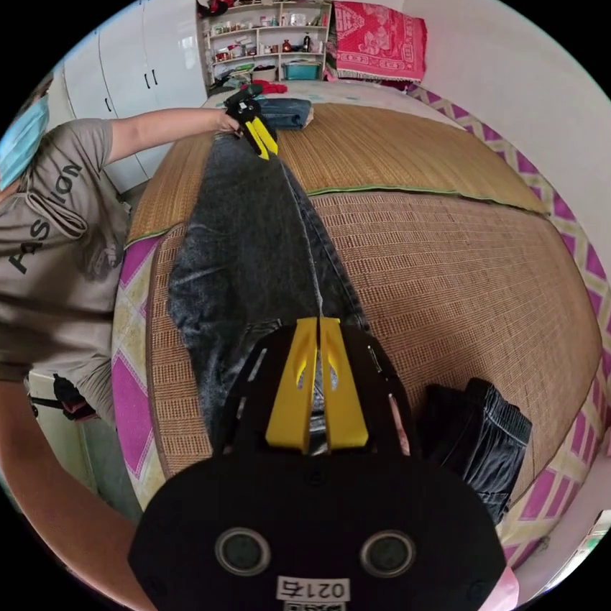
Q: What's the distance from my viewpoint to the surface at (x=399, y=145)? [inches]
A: 29 inches or so.
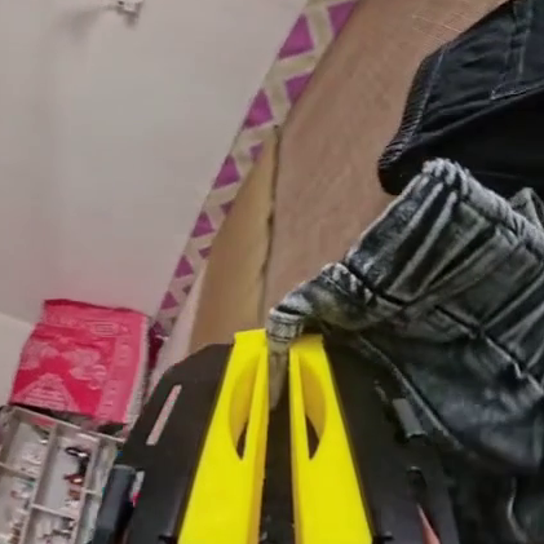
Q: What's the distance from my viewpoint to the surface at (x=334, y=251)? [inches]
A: 29 inches or so.
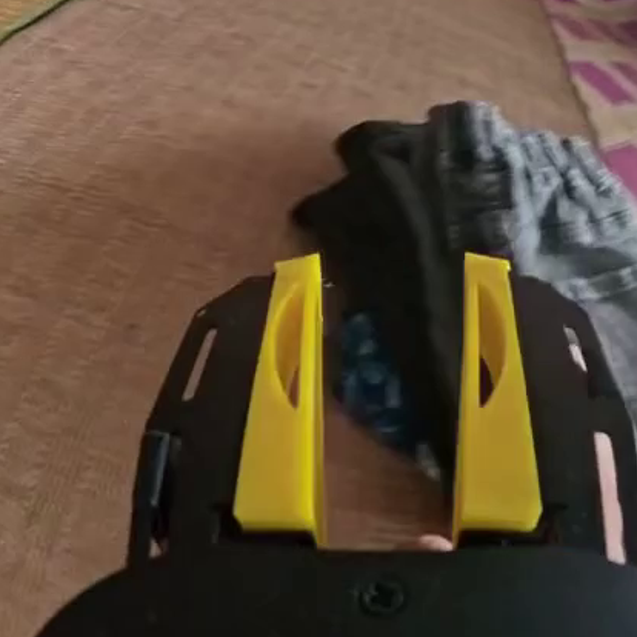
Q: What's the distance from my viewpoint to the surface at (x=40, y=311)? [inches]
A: 14 inches or so.
